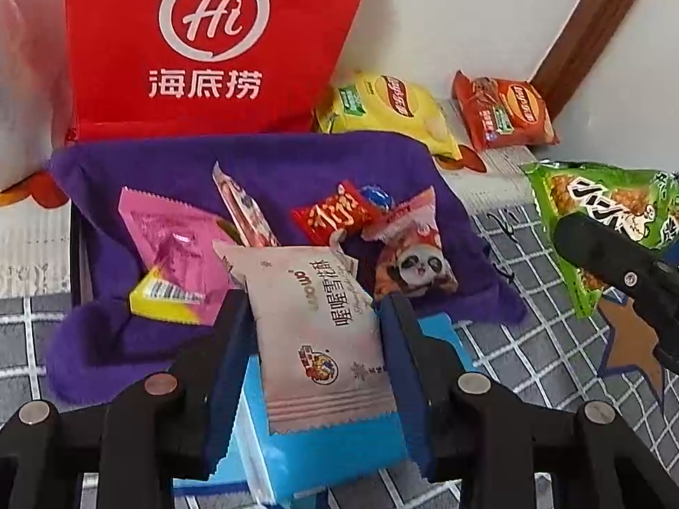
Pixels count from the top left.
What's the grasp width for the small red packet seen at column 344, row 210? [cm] 3.9cm
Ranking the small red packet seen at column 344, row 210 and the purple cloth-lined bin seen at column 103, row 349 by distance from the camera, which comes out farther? the small red packet
